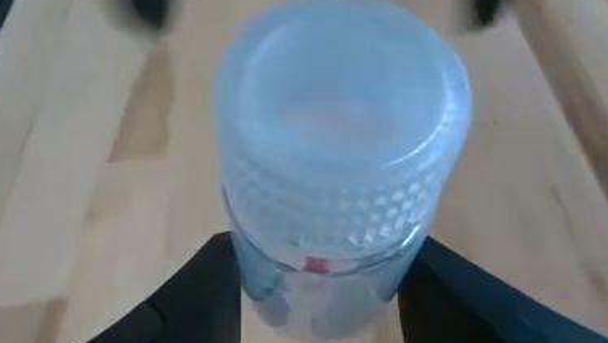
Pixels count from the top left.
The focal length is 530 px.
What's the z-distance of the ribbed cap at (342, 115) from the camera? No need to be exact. 6 cm
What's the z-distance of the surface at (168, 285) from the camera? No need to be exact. 8 cm
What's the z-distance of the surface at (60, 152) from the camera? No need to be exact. 26 cm
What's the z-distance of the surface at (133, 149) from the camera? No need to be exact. 25 cm
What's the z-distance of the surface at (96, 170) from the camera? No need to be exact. 25 cm
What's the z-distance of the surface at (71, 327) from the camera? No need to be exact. 20 cm
